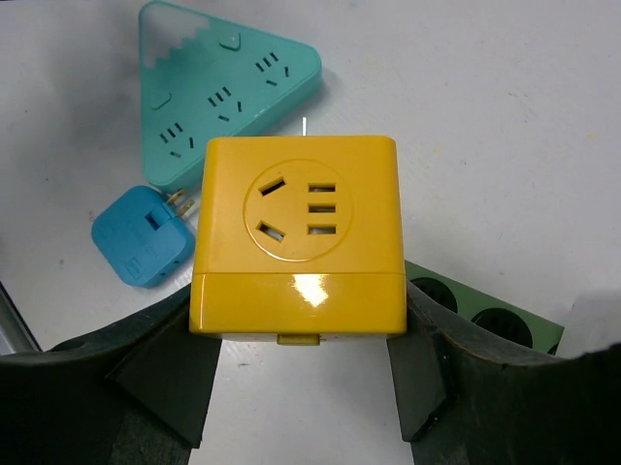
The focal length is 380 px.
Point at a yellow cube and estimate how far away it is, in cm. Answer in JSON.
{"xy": [298, 263], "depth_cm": 10.2}
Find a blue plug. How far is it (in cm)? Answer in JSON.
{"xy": [141, 236], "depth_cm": 26.8}
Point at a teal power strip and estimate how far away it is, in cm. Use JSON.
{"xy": [218, 77], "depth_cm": 26.6}
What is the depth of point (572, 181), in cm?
26.5
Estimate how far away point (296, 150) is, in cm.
11.1
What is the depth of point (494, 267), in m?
0.257
